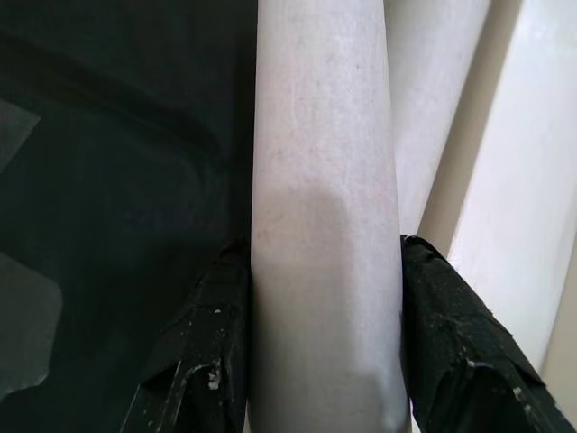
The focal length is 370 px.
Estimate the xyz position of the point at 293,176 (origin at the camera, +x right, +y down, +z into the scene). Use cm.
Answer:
(0.1, -0.8, 7.6)

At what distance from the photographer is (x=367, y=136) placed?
77 millimetres

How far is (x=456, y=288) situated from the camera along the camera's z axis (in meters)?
0.070

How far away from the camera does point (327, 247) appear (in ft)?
0.234

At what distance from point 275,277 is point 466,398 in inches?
1.55

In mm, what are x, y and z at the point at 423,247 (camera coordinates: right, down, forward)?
(31, 8, 84)

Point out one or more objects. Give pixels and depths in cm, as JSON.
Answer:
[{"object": "tilted leg", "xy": [325, 225], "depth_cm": 7.2}]

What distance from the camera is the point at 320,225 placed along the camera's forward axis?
7.2cm

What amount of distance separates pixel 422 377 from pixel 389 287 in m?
0.018

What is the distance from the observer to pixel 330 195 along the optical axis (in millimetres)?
73

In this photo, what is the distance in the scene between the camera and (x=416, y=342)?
7.2 cm

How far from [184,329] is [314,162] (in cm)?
4.1

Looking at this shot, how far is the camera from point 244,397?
7.1cm

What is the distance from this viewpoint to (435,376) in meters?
0.065

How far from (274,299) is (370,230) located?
0.024m

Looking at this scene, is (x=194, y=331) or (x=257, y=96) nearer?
(x=194, y=331)
